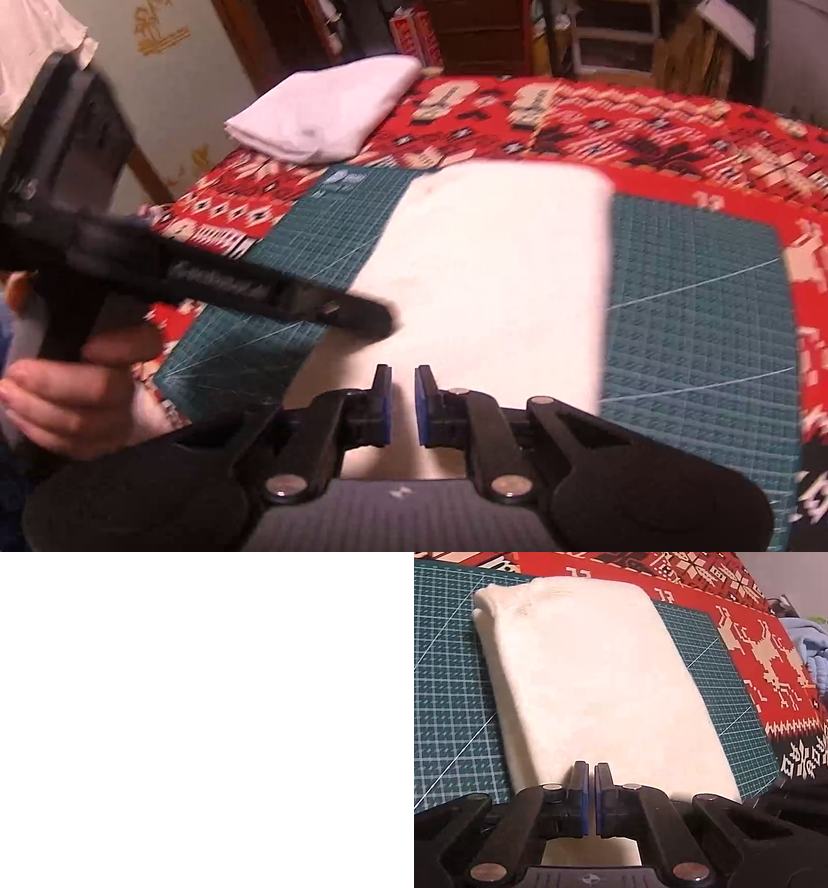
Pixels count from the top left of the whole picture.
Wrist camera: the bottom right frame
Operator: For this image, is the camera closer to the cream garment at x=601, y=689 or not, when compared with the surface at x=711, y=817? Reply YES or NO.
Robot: NO.
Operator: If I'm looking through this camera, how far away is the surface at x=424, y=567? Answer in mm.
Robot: It's roughly 215 millimeters from the lens.
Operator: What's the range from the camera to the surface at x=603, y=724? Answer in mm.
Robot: About 186 millimeters.
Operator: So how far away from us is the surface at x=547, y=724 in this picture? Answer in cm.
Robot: Approximately 16.8 centimeters.
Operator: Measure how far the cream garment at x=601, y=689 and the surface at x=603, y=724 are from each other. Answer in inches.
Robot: Around 0.9 inches, point to point.
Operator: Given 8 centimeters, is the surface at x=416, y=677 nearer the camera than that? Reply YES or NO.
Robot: NO.
